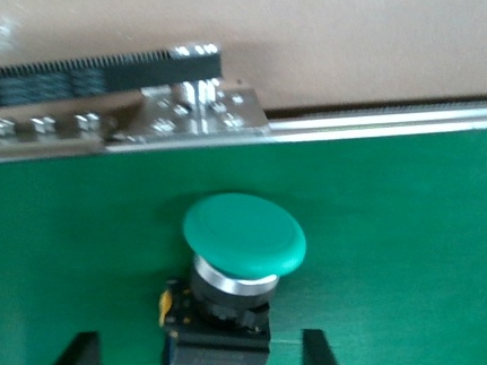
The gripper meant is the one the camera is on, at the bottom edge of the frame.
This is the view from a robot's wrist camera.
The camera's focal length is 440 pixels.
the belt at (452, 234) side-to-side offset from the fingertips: Right 9.4 centimetres
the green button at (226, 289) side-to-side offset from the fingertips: Right 0.9 centimetres
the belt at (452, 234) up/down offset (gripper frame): Up 4.3 centimetres
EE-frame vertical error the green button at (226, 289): Up 2.7 centimetres
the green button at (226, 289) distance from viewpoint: 14.8 centimetres
